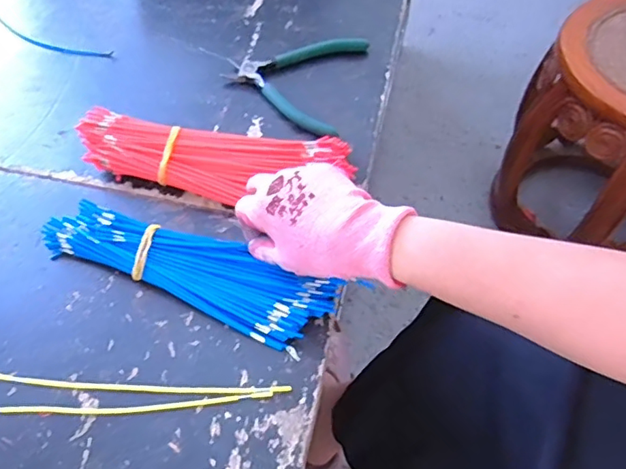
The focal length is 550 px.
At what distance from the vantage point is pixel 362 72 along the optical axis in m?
0.584

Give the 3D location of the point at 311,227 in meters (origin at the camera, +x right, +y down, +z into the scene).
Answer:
(-0.003, -0.004, 0.369)

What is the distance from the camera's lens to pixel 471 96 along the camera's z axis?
134.0 cm

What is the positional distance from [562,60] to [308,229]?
674 mm

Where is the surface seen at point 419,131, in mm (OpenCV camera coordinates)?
(231, -228, 1277)

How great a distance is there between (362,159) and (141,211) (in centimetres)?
21.0

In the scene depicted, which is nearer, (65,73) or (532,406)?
(532,406)

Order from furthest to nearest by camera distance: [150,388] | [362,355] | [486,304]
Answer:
[362,355] > [150,388] > [486,304]

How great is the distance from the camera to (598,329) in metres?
0.325

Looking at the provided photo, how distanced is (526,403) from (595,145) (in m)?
0.541

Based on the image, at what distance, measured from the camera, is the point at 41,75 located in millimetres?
579

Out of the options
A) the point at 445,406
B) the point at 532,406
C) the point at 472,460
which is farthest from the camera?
the point at 445,406

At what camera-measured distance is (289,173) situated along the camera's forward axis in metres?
0.399

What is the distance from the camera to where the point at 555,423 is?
404 mm

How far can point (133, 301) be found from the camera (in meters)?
0.434

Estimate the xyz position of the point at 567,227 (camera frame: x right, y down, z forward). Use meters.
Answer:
(0.506, -0.012, 1.181)

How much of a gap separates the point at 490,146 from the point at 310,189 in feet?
3.196

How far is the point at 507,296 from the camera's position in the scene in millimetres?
339

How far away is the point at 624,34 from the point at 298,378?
774 mm

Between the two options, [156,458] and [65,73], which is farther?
[65,73]

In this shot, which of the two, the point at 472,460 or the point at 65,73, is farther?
the point at 65,73

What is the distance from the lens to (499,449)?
462 mm

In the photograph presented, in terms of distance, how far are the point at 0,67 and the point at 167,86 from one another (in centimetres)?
20.1
